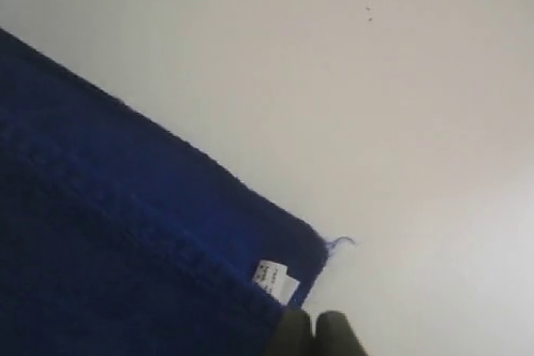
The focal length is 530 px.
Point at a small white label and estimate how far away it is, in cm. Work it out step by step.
Position in the image: (271, 277)
Edges: (258, 265), (293, 292)
Span in pixels = √((293 - 258)² + (292 - 265)²) = 44 px
Physical span ≈ 2.0 cm
Depth = focal length · physical span / span in pixels = 530 · 2.0 / 44 = 24.1 cm
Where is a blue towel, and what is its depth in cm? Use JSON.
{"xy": [121, 316], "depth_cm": 21.2}
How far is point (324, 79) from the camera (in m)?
0.270
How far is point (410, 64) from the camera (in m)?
0.291
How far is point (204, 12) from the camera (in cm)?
25.6
